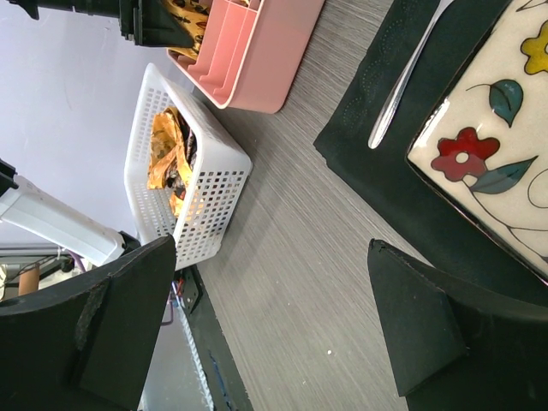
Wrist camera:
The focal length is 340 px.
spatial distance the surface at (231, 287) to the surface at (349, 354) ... 0.248 meters
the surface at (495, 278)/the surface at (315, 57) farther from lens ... the surface at (315, 57)
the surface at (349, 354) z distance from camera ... 0.339 meters
